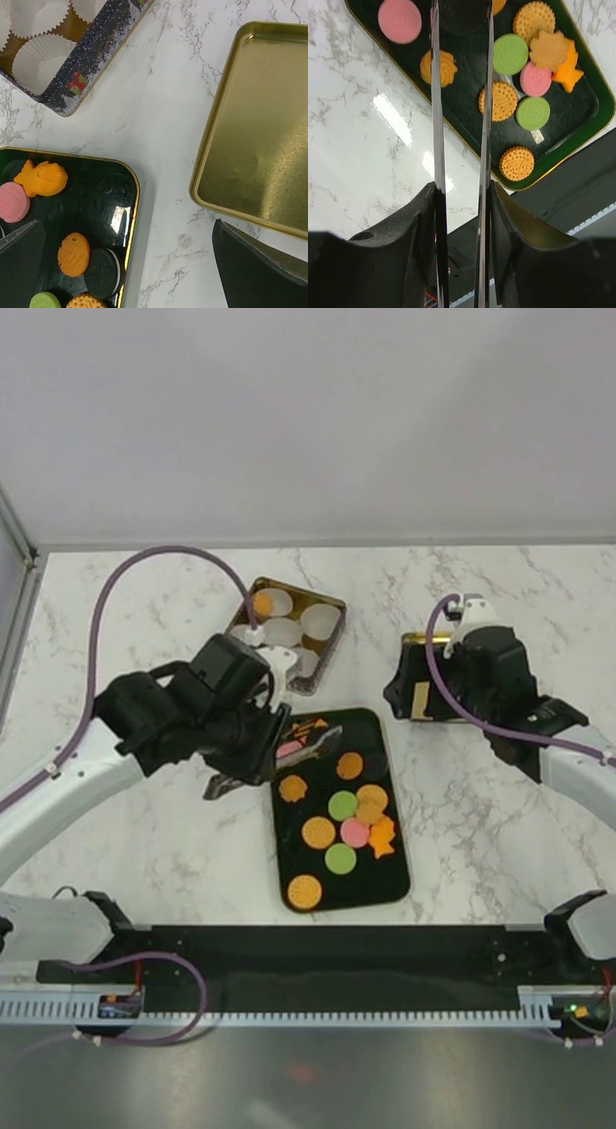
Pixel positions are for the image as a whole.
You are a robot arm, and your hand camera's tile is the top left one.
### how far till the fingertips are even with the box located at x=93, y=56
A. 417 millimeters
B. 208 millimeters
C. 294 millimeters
B

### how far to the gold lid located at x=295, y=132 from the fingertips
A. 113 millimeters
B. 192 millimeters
B

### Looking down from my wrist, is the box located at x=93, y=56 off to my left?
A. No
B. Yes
B

